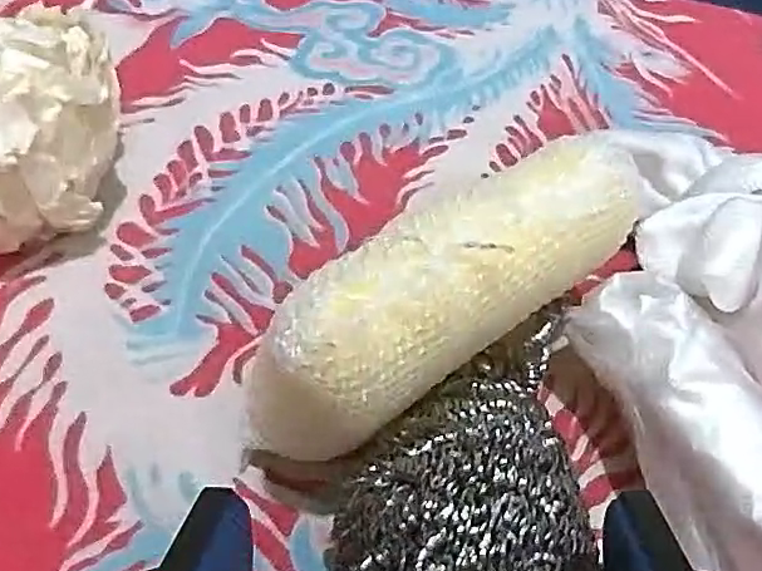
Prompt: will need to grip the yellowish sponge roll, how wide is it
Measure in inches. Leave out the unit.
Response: 1.0

